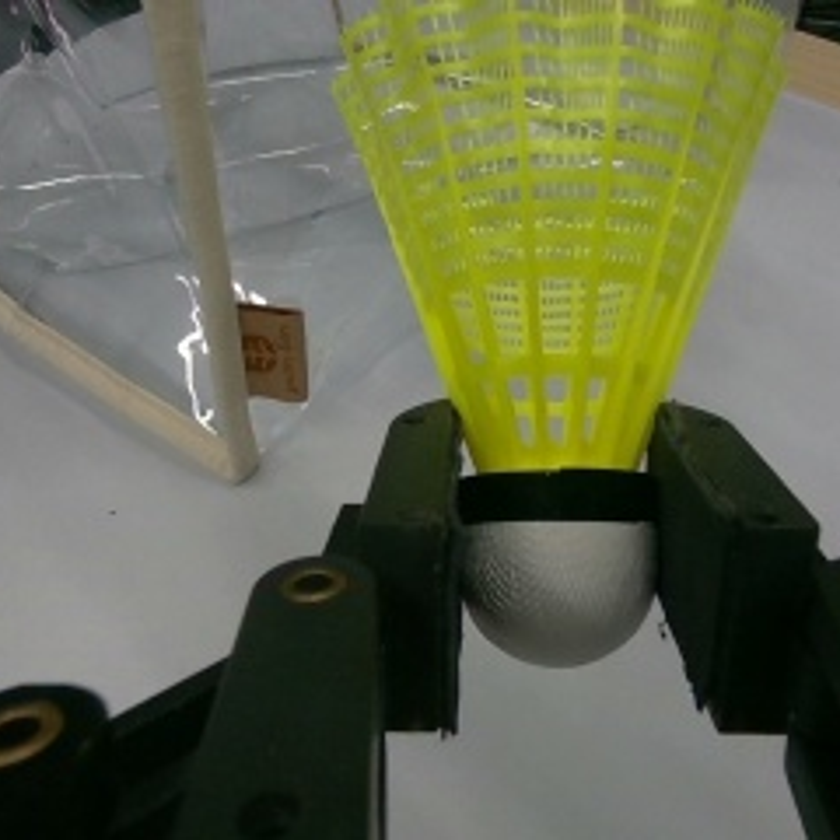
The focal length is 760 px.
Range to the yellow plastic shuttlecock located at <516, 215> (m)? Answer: 0.075 m or so.
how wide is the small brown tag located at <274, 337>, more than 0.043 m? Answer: no
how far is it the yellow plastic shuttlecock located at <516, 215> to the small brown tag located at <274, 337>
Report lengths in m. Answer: Roughly 0.140 m.
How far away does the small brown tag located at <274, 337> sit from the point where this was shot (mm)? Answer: About 202 mm from the camera.
